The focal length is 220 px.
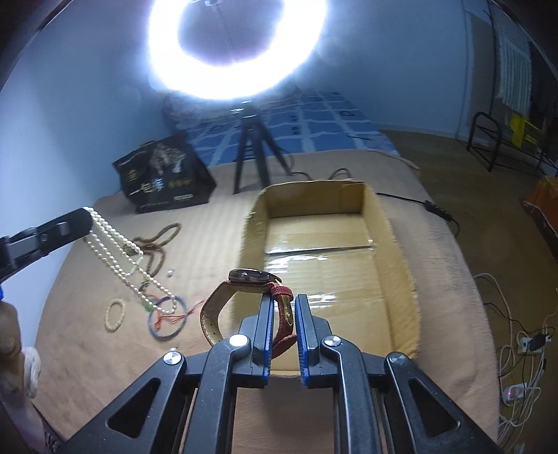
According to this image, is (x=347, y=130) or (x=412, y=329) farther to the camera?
(x=347, y=130)

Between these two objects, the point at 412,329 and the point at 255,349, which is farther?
the point at 412,329

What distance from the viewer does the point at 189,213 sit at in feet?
1.383

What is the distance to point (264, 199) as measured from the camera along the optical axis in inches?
12.85

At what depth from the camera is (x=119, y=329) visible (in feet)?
0.840

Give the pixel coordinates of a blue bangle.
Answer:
(167,318)

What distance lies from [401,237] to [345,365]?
29.3 centimetres

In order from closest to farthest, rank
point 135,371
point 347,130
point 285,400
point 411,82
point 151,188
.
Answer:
point 285,400, point 135,371, point 151,188, point 347,130, point 411,82

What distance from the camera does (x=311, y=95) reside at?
3.607ft

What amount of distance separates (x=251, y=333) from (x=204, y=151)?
738 millimetres

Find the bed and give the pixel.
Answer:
(104, 349)

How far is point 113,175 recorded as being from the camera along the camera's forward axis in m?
0.633

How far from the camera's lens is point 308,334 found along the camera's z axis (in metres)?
0.084

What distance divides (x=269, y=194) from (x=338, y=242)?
12.7cm

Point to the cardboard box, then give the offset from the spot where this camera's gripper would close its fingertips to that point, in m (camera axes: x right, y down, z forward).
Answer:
(324, 265), offset (0.057, -0.006, 0.156)

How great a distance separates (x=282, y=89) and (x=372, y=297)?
1021 mm

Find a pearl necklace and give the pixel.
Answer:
[122,258]

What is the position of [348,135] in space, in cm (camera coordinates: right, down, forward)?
(21.4, -34.0, 59.8)

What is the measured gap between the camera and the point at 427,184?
2.968 feet

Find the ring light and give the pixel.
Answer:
(233, 48)

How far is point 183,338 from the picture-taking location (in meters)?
0.244

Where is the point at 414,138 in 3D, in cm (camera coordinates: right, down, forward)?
(102.1, -80.0, 127.0)

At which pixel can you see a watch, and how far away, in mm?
[251,277], 124 mm
